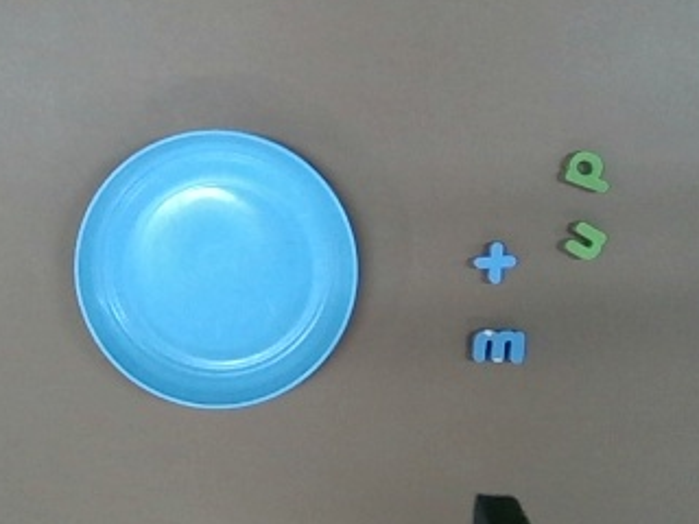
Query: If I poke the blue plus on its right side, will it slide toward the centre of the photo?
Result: Yes
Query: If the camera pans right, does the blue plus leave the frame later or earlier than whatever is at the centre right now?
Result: Later
